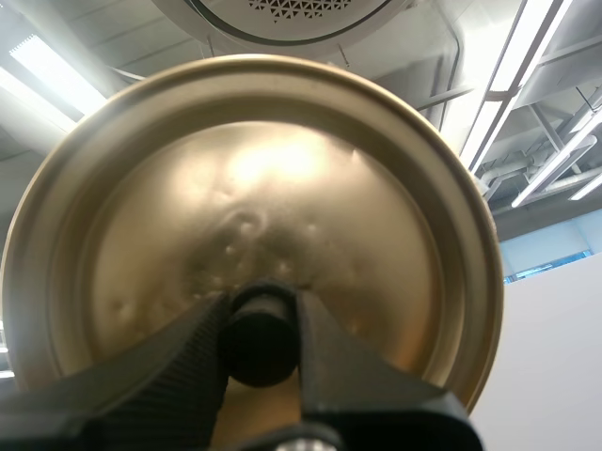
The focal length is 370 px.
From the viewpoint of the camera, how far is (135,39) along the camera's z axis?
1.459 metres

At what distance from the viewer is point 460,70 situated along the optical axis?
1.680 meters

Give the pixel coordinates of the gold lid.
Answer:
(283,179)

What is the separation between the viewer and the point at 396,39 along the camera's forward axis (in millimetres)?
1486

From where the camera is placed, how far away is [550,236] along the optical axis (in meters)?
3.994

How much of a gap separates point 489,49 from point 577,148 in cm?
212.1

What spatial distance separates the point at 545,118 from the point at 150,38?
9.374 ft

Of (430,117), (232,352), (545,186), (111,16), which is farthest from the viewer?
(545,186)

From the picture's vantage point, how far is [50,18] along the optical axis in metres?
1.253

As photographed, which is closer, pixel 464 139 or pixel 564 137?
pixel 464 139

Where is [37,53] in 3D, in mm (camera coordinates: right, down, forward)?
(-757, -481, 1015)

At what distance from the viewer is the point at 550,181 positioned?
348.9cm

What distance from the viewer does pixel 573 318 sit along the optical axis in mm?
400

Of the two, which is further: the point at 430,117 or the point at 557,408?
the point at 430,117

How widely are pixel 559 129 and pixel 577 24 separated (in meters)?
1.736

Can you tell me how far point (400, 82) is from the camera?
167.4 centimetres

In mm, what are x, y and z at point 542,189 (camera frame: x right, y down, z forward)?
(2298, -344, 3551)

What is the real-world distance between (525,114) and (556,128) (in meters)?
0.448
